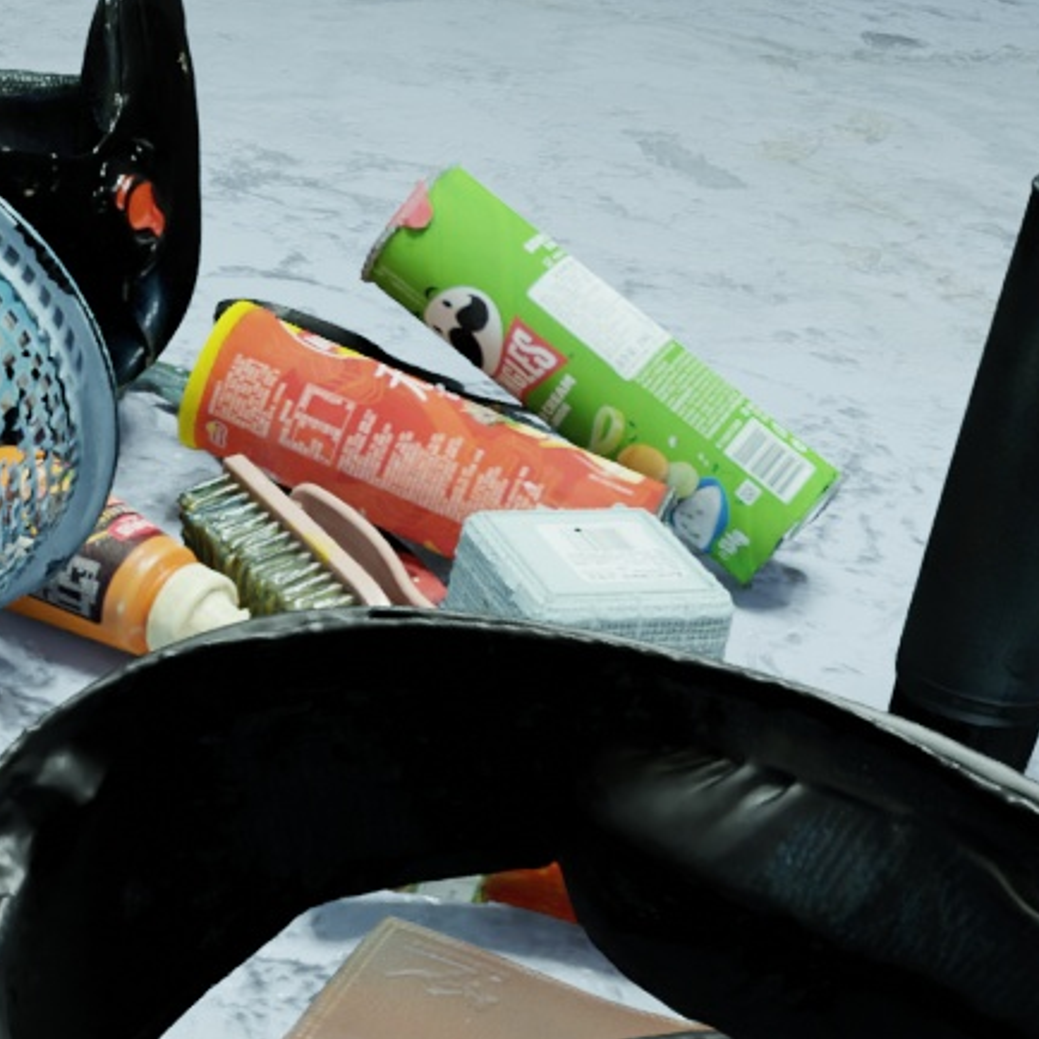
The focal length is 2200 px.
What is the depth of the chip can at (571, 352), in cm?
101.6
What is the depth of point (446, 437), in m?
0.94
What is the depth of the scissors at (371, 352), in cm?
109.7
